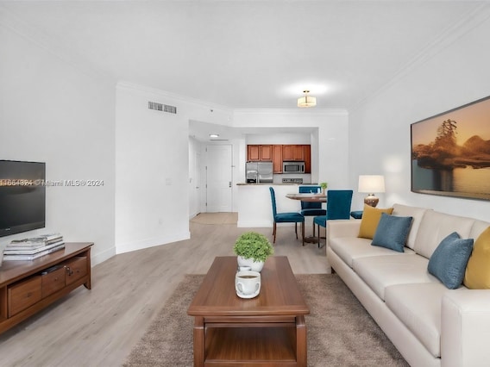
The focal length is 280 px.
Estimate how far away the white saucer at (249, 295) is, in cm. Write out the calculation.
Opposite edges: (236, 294), (259, 293)
Actual span ≈ 14.5 cm
Span in the image = √((259 - 236)² + (294 - 293)²) = 23 px
Depth = focal length × actual span / span in the image = 280 × 14.5 / 23 = 176.5 cm
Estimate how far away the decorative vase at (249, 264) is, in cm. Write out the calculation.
Opposite edges: (237, 260), (263, 265)
Actual span ≈ 20.2 cm
Span in the image = √((263 - 237)² + (265 - 260)²) = 26 px
Depth = focal length × actual span / span in the image = 280 × 20.2 / 26 = 217.5 cm
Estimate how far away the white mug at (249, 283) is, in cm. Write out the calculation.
Opposite edges: (248, 270), (248, 298)
Actual span ≈ 17.6 cm
Span in the image = 298 - 270 = 28 px
Depth = focal length × actual span / span in the image = 280 × 17.6 / 28 = 176.0 cm
